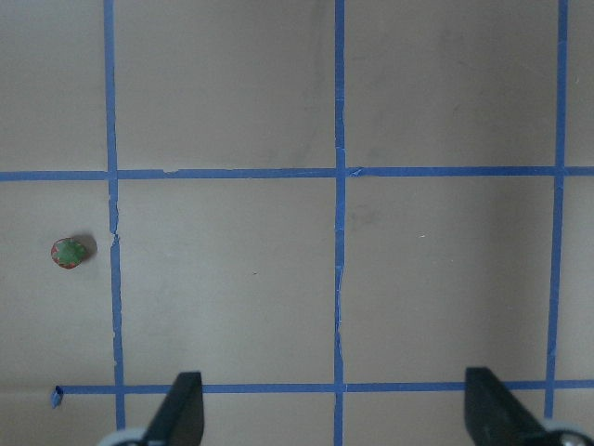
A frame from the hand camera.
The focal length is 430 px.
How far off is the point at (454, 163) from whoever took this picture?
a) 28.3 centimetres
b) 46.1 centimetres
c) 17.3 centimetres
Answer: b) 46.1 centimetres
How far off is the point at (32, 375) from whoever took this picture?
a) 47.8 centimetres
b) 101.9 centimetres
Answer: a) 47.8 centimetres
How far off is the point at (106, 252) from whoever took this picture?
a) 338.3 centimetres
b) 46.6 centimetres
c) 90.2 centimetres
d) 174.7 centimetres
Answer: b) 46.6 centimetres
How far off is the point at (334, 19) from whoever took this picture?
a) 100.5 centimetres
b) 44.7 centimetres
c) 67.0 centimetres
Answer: b) 44.7 centimetres
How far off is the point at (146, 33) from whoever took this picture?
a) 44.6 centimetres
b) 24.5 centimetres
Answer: a) 44.6 centimetres
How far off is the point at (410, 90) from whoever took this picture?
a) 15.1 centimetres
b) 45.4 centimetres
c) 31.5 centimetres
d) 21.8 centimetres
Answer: b) 45.4 centimetres
